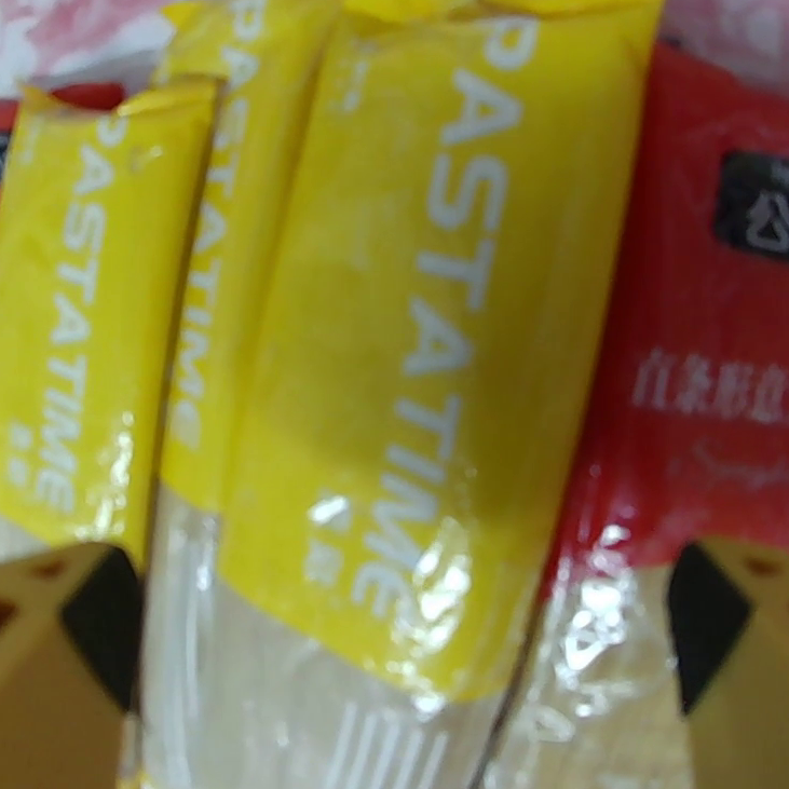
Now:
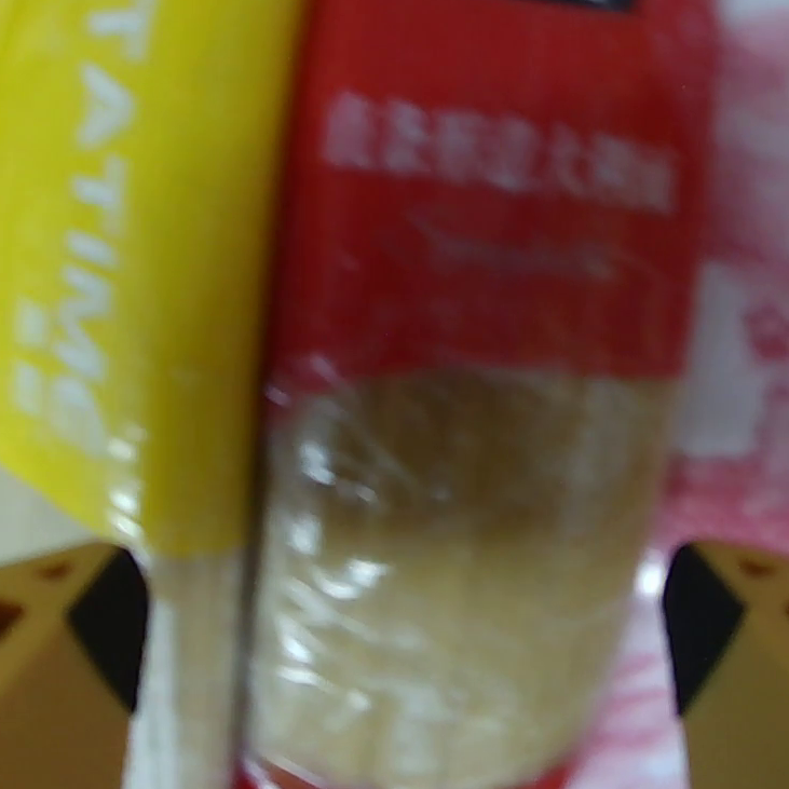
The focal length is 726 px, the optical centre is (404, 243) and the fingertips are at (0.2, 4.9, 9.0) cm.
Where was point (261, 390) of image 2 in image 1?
[547, 574]
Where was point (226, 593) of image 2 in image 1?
[486, 722]
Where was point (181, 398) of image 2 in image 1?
[491, 588]
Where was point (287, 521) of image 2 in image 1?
[551, 668]
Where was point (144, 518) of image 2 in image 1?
[438, 676]
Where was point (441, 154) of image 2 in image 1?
[719, 397]
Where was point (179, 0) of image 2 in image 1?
[519, 261]
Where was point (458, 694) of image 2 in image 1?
[655, 784]
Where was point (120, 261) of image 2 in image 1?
[446, 479]
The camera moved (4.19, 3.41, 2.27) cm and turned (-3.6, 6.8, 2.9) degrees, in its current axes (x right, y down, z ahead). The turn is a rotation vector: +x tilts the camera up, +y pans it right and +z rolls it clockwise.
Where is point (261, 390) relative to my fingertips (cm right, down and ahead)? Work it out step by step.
In image 1: (547, 574)
Lens distortion: too large to triangulate
Estimated depth ~ 12.4 cm
Right of the camera = (x - centre x) * depth / focal length = (261 - 404) * 12.4 / 726 = -2.4 cm
Down from the camera = (y - centre y) * depth / focal length = (390 - 243) * 12.4 / 726 = 2.5 cm
From the fingertips = (right, down, depth) - fingertips = (-2.4, 2.5, 12.4) - (0.2, 4.9, 9.0) = (-2.6, -2.4, 3.4) cm
Between the fingers? no
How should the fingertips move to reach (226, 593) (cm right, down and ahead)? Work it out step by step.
In image 1: (486, 722)
Lens distortion: too large to triangulate
Estimated depth ~ 12.2 cm
Right of the camera ~ -3.4 cm
Down from the camera ~ 6.7 cm
From the fingertips = (right, down, depth) - fingertips = (-3.4, 6.7, 12.2) - (0.2, 4.9, 9.0) = (-3.6, 1.8, 3.2) cm
Between the fingers? no
